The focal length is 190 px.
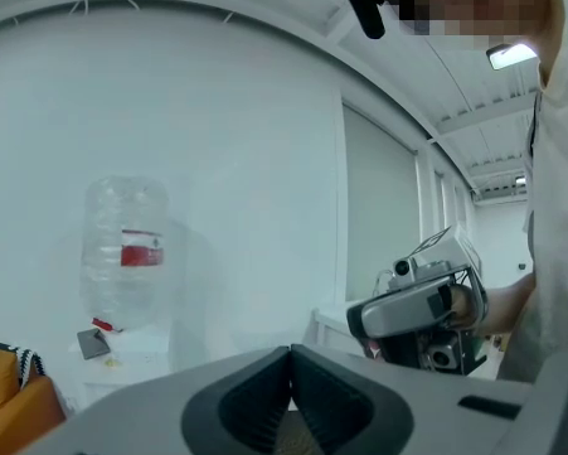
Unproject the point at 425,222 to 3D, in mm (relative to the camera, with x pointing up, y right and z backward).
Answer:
(105, 1781, -2083)

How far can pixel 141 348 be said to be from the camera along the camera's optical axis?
0.39 meters

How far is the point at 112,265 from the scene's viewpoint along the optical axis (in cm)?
41.1

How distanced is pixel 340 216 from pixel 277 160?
51.8 cm

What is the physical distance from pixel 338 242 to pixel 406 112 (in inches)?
77.55

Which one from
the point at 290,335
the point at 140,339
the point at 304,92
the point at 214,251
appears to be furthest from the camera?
the point at 304,92

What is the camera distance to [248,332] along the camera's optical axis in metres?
0.82

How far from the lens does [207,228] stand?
81.5cm

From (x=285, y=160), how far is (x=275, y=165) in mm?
75

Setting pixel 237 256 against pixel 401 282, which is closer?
pixel 401 282

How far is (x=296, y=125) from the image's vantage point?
1.13 meters

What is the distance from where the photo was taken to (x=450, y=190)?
8.452 feet

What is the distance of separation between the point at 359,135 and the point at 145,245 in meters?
1.86

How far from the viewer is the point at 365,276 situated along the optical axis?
4.682ft

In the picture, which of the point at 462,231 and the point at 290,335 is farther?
the point at 290,335

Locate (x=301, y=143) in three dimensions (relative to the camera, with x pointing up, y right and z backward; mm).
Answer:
(517, 105, -1124)

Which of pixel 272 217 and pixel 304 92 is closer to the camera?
pixel 272 217

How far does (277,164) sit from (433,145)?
2.62 metres

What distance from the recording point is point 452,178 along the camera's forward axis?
262.6 cm

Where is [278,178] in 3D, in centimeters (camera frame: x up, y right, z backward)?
(26.5, -2.7, -101.8)

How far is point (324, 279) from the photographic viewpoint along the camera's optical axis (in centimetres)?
106.7

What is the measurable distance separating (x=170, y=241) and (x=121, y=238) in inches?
11.96

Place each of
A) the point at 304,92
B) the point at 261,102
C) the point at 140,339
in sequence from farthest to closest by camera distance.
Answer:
1. the point at 304,92
2. the point at 261,102
3. the point at 140,339
